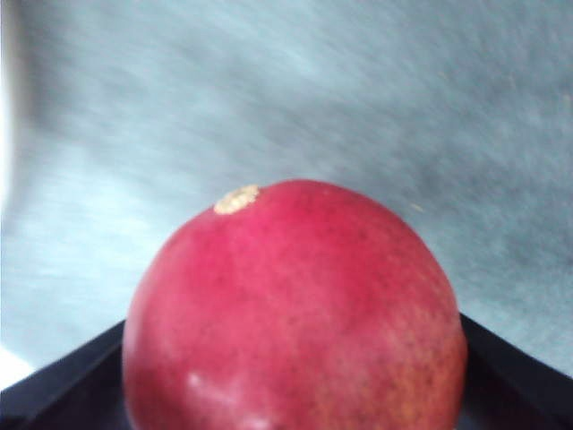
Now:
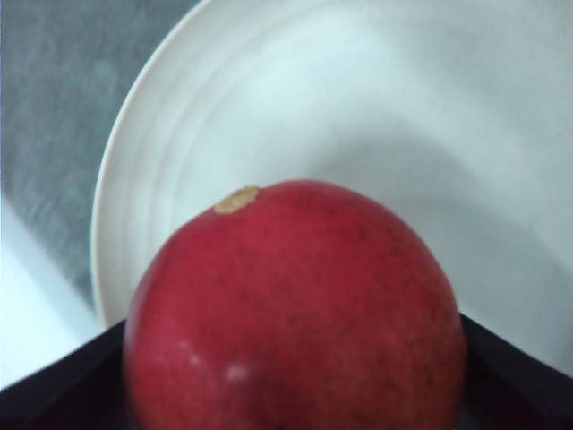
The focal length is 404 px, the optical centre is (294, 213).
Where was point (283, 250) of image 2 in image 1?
moved
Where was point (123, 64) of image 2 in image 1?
out of view
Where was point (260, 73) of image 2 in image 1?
out of view
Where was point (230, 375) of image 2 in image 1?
moved
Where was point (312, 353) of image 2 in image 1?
moved
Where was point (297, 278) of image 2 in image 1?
moved
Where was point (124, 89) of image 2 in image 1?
out of view
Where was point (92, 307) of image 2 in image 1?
out of view
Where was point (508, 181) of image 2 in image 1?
out of view
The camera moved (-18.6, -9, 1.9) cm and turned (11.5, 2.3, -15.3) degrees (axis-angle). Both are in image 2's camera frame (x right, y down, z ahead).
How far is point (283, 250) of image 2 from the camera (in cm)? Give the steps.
Match in image 1: it moved, so can't triangulate
Depth by eye ≈ 7.1 cm
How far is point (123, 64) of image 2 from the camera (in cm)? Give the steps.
Match in image 1: out of view, so can't triangulate
Depth by eye ≈ 17.2 cm
